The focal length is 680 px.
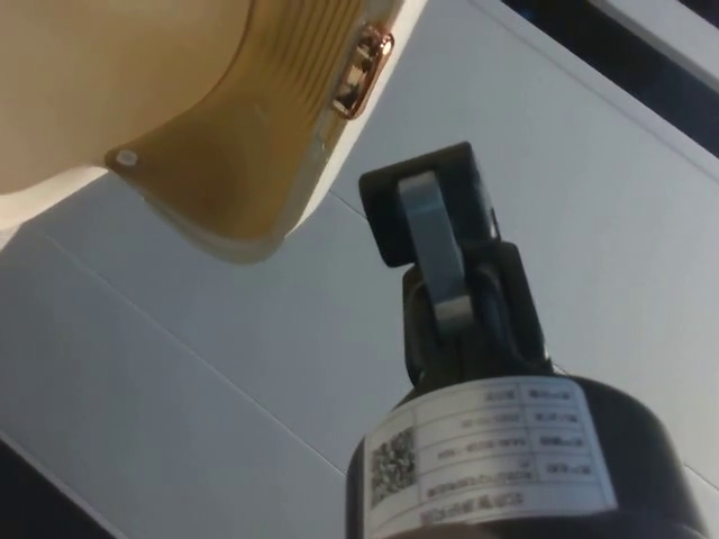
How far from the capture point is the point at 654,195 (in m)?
1.155

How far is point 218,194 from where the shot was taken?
1.371ft

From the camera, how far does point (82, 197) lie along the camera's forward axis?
1333mm

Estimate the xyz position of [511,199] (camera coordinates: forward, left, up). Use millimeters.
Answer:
(1200, -263, 145)

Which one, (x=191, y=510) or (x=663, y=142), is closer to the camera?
(x=663, y=142)

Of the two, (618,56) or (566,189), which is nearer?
(566,189)

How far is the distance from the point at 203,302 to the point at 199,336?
69 mm

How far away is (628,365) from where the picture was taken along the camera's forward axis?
1.213 meters

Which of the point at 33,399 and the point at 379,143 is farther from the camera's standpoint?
the point at 33,399

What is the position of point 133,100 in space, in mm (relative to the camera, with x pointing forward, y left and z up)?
(442, 147, 116)

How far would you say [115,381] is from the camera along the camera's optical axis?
1.389 m

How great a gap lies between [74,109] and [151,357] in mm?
1009

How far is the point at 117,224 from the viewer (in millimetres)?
1332

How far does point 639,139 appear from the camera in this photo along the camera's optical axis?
114.5 centimetres

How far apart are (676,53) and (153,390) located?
4.416 ft

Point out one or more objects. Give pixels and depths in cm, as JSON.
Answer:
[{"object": "copper handle", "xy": [362, 69], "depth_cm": 27.9}]

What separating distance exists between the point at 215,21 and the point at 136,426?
1114mm

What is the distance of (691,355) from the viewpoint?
3.910 feet
